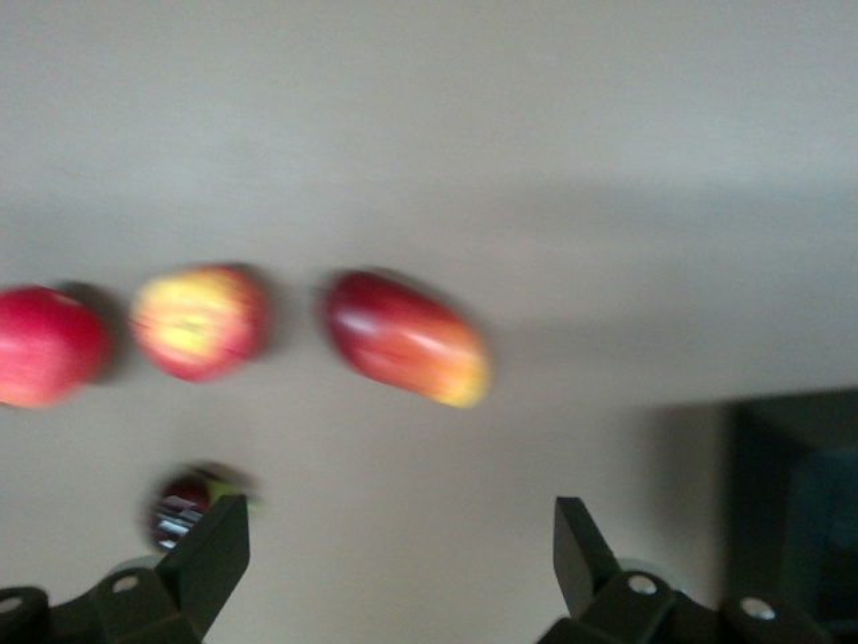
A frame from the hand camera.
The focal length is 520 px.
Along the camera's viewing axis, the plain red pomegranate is 322mm out.
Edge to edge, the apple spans 89mm.
